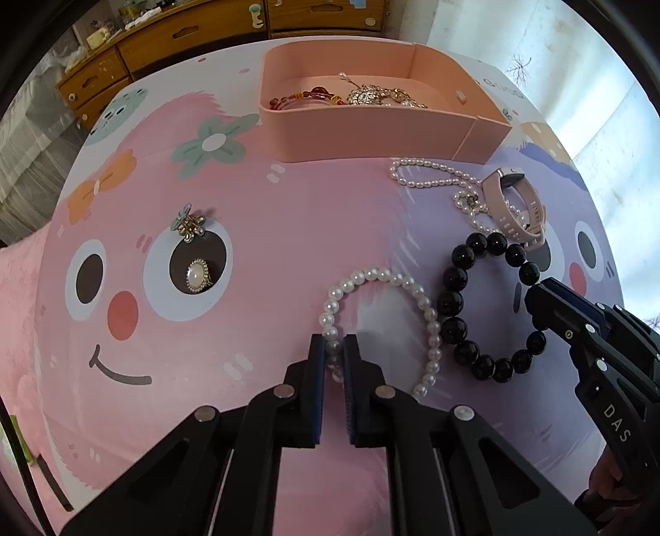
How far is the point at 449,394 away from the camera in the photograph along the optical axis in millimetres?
123

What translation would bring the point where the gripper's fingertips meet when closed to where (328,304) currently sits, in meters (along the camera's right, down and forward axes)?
(0.000, -0.022, 0.003)

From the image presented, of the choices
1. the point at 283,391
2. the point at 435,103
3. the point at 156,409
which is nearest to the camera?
the point at 283,391

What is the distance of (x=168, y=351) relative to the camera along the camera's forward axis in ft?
0.41

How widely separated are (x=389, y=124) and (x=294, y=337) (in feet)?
0.46

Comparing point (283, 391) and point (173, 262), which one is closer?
point (283, 391)

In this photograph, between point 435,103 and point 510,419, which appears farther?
point 435,103

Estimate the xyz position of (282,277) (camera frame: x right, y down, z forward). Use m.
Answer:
(-0.025, -0.001, 0.140)

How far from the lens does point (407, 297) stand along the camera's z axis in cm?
13.8

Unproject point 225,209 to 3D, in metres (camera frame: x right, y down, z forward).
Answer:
(-0.067, -0.045, 0.151)

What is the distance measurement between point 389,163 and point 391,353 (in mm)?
127

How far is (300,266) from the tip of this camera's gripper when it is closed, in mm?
46

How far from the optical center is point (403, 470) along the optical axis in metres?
0.05

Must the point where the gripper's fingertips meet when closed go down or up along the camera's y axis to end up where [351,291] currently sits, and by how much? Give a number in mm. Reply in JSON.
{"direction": "up", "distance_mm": 28}

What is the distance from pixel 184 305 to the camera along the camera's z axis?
133mm

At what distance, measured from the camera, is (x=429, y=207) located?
15.5cm

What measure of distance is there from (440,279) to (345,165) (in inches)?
3.85

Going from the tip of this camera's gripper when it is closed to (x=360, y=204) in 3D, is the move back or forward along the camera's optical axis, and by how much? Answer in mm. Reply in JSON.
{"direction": "forward", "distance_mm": 23}

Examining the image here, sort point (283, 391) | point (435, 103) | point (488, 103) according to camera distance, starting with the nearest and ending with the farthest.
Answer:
point (283, 391) → point (488, 103) → point (435, 103)

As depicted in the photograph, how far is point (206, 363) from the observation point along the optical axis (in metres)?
0.12

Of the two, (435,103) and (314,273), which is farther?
(435,103)

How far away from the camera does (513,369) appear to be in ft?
0.38

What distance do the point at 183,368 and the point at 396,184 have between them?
178mm

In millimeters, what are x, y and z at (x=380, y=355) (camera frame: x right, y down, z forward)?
(28, 40, 129)

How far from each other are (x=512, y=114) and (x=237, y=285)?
0.36 m

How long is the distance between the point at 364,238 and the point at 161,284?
0.13m

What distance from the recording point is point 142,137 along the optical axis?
6.89 inches
